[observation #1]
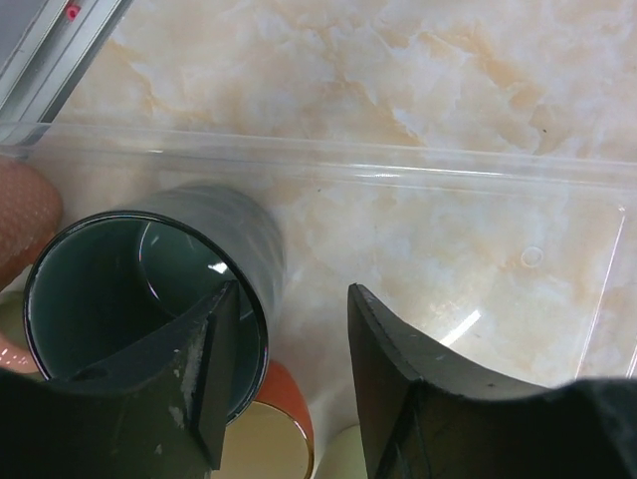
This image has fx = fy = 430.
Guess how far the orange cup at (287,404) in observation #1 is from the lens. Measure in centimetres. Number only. 20.1
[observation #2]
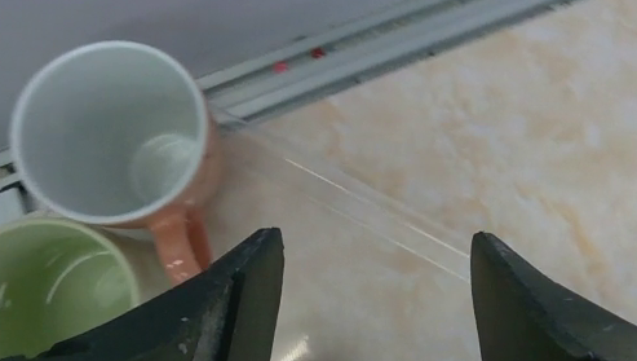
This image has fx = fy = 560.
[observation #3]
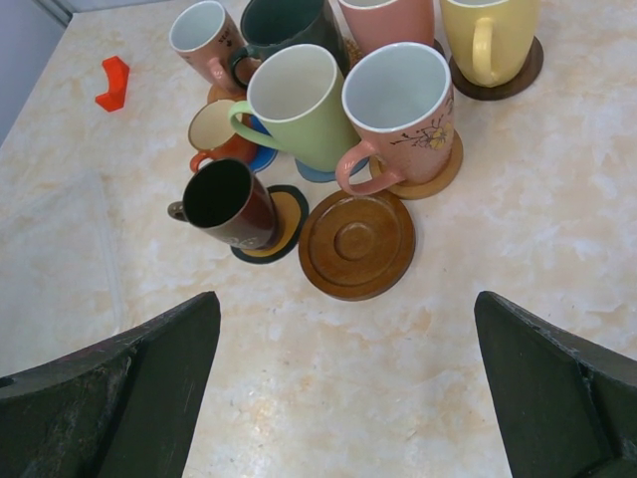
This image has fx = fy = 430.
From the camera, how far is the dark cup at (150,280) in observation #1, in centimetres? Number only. 22.8
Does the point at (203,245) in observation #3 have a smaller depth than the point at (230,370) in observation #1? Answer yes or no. No.
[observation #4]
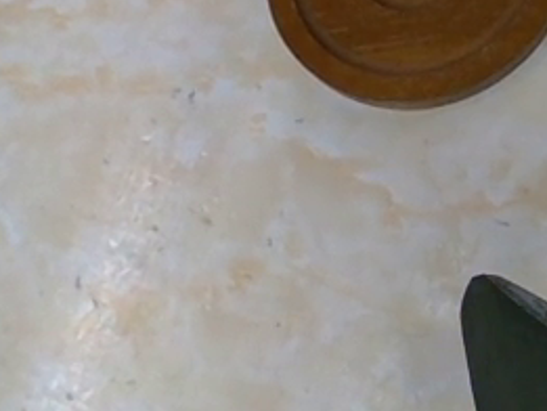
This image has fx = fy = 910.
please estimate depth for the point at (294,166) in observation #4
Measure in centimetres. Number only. 34.4
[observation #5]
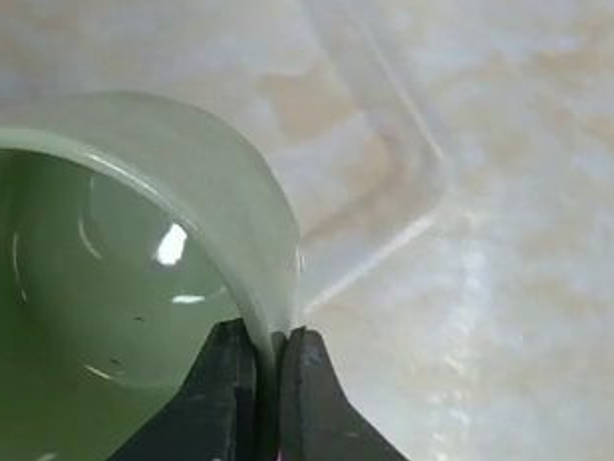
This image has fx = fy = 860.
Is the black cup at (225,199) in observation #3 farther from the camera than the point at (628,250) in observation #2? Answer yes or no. Yes.
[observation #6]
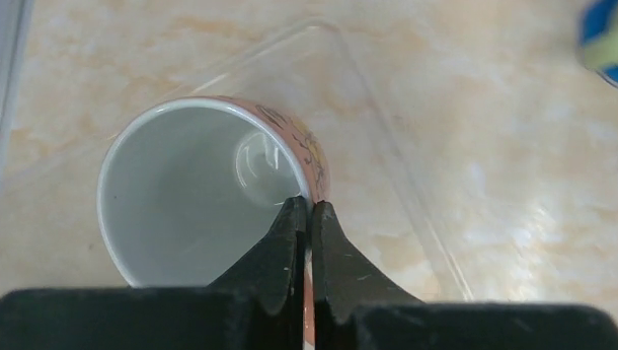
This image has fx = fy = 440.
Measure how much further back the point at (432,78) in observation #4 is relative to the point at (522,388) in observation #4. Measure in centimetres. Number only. 19.5
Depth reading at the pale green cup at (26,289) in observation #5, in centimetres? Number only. 19.4
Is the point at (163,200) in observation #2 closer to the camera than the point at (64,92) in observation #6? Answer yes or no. Yes.
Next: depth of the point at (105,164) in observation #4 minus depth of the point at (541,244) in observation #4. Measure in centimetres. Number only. 5.9
